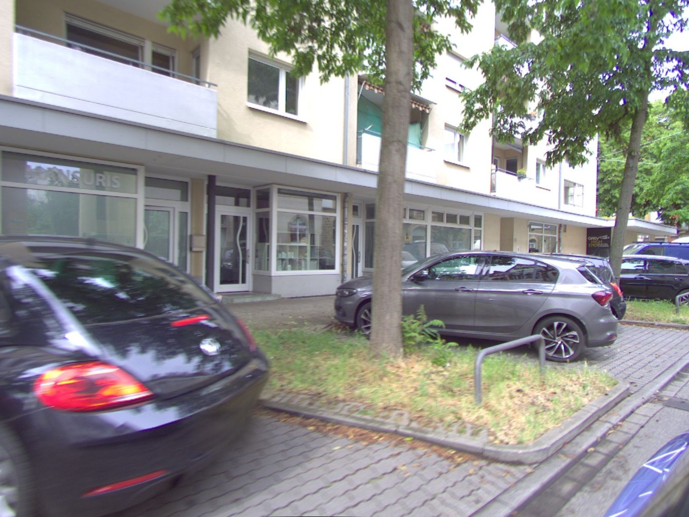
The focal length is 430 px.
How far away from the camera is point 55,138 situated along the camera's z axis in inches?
263

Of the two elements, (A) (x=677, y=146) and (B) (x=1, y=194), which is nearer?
(B) (x=1, y=194)

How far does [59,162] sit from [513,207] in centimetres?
1533

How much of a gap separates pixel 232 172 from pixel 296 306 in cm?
334

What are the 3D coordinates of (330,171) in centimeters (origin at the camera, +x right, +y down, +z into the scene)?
(-36, -204, 1035)

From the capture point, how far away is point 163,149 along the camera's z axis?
24.6ft

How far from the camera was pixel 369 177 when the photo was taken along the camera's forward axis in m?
11.3

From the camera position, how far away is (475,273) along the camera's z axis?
262 inches

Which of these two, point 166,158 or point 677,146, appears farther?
point 677,146

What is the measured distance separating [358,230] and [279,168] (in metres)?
5.82

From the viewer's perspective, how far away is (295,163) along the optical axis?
377 inches

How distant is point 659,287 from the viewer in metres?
12.6

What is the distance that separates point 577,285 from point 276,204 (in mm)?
7153

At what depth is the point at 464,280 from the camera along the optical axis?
663cm

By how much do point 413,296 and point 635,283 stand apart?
30.2 feet

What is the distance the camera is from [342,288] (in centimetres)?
747

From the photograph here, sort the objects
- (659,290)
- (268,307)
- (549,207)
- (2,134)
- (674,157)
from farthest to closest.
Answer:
(674,157) > (549,207) > (659,290) > (268,307) > (2,134)

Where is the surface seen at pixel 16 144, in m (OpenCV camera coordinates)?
(-5.76, -1.92, 7.09)

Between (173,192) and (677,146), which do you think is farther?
(677,146)

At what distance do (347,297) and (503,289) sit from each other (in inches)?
94.6

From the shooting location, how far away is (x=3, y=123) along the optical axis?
581cm

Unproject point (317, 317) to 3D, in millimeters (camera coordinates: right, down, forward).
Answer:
(-530, 1098, 8313)

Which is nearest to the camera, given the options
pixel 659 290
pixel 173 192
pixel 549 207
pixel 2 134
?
pixel 2 134
